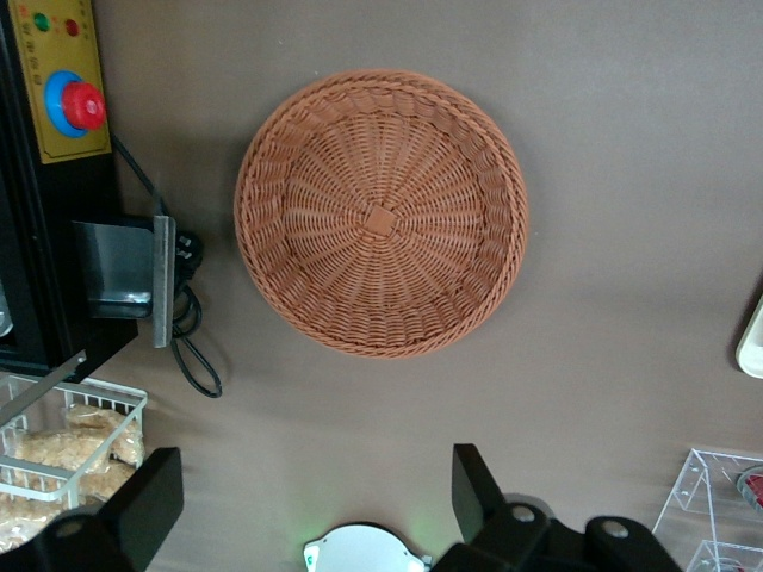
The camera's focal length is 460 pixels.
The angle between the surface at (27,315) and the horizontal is 4 deg.
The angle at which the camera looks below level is 67 deg.
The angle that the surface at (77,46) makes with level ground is 89 deg.
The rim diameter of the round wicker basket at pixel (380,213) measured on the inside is 27 cm.
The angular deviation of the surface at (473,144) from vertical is 26 deg.
